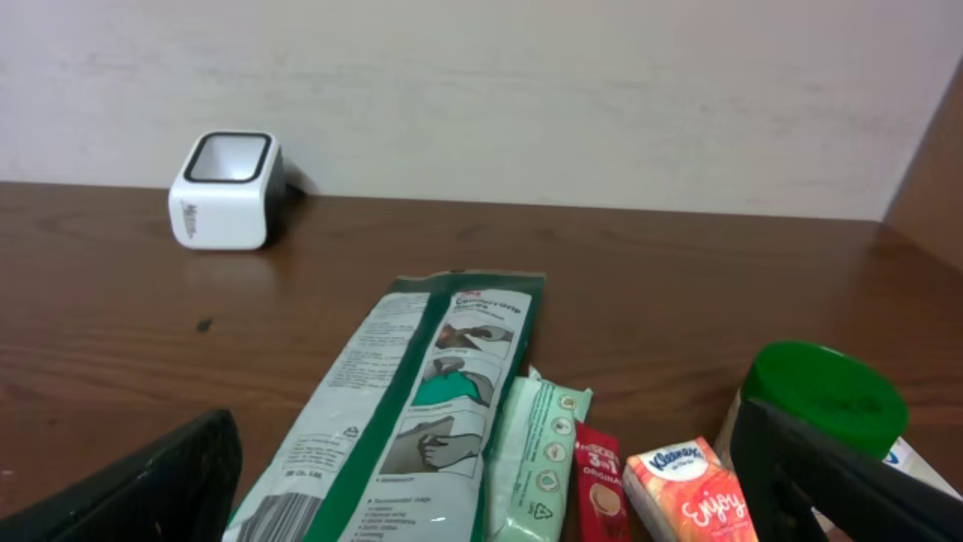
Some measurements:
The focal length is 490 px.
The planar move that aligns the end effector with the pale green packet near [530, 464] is 28mm right and 136mm down.
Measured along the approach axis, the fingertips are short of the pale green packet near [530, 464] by 126mm.
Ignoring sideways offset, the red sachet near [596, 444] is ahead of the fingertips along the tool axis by 148mm.
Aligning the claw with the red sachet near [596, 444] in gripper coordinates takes 70mm right and 143mm down.
